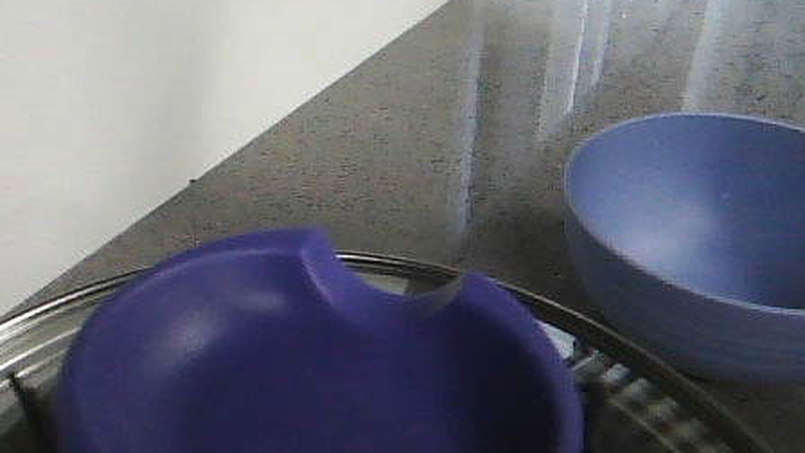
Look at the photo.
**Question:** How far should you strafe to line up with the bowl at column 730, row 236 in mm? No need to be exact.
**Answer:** right 212 mm

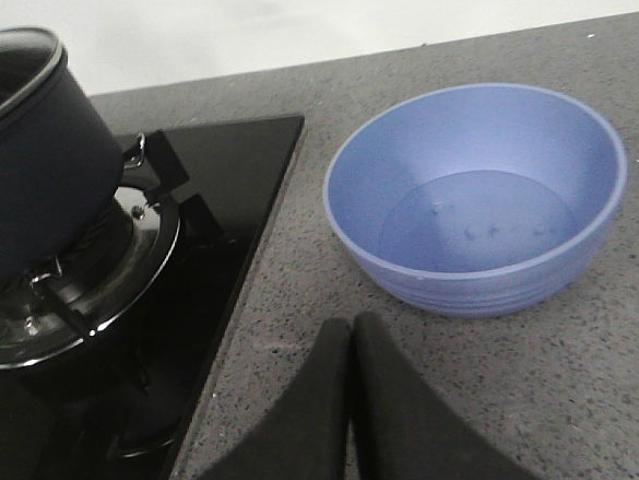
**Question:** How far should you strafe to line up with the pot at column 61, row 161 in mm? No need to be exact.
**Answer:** left 164 mm

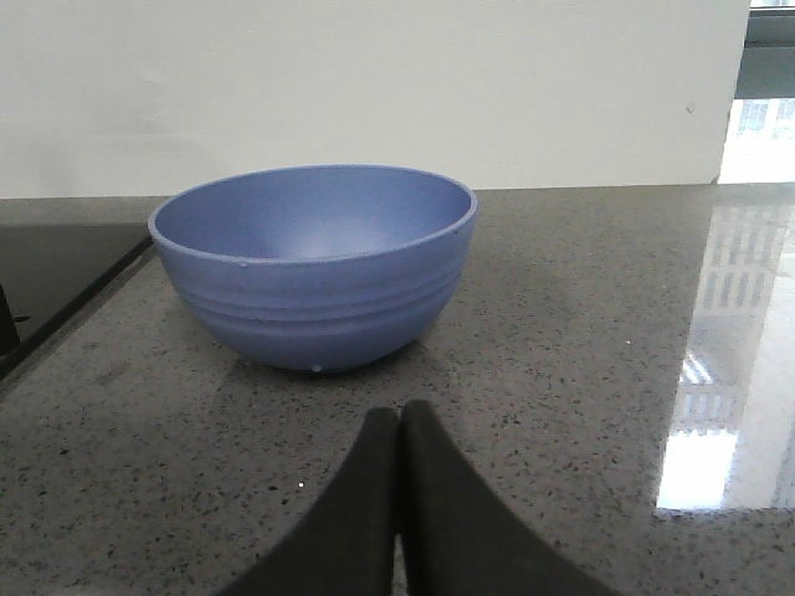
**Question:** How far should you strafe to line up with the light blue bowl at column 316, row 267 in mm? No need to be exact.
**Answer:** left 30 mm

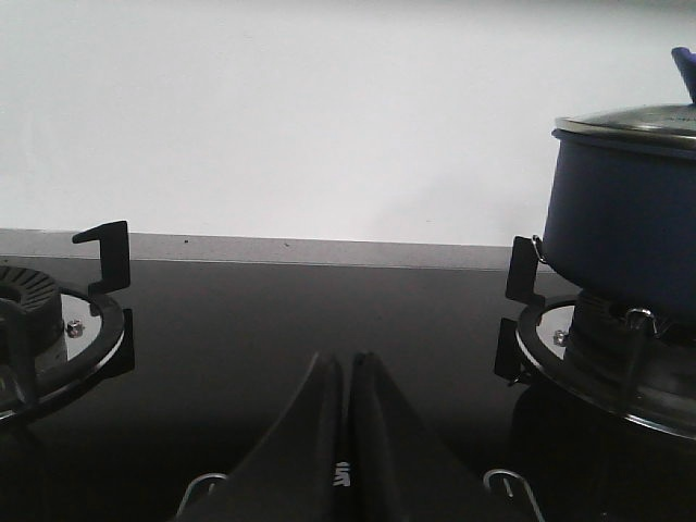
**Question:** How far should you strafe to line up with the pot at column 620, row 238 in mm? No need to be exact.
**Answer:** right 145 mm

